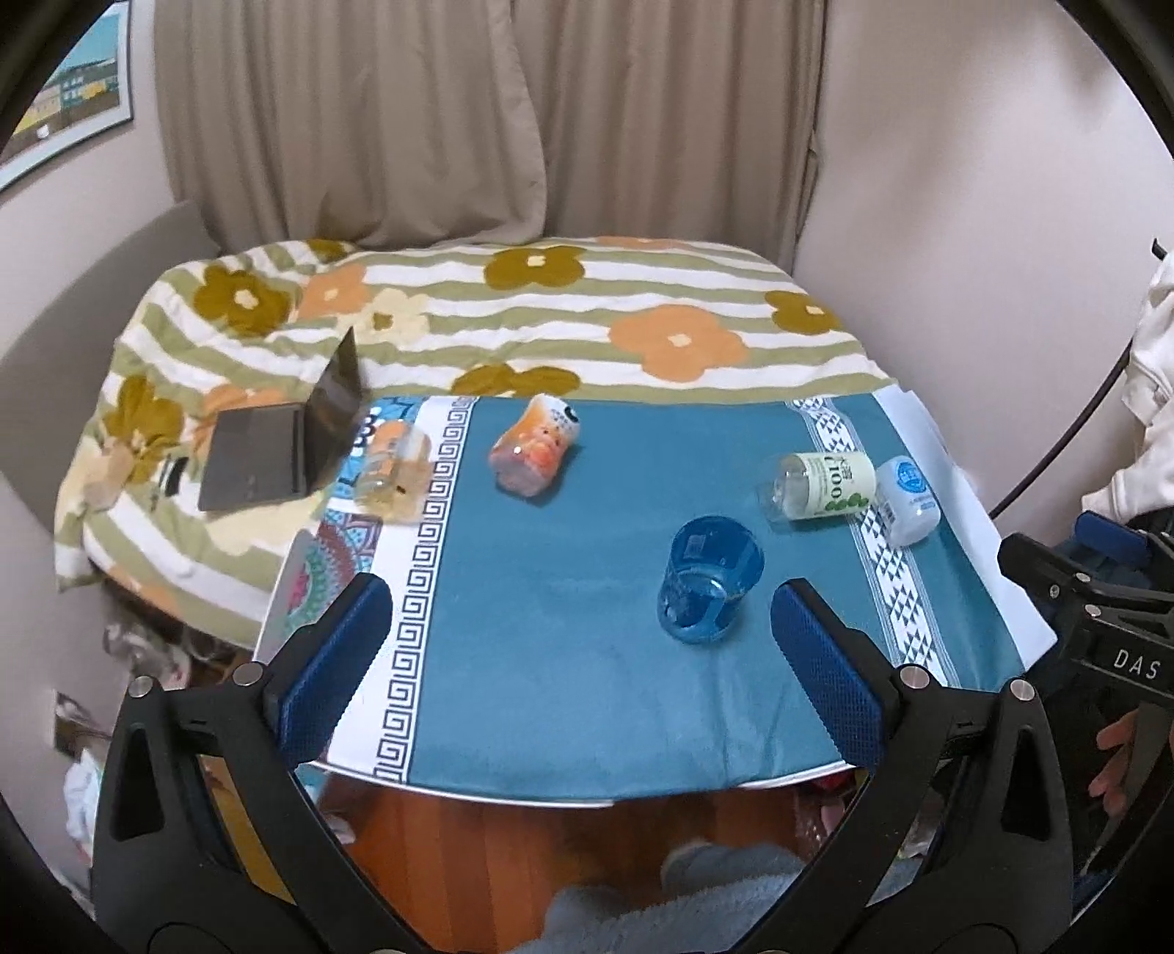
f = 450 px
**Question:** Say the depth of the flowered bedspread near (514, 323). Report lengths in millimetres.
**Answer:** 951 mm

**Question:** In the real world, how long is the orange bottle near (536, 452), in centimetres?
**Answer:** 9.8 cm

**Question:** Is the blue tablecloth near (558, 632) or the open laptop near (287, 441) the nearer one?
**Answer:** the blue tablecloth

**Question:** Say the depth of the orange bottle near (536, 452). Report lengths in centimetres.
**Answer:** 38.4 cm

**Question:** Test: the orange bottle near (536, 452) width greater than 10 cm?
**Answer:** nope

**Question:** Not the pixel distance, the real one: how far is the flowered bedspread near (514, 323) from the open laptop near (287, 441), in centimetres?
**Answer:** 53.5 cm

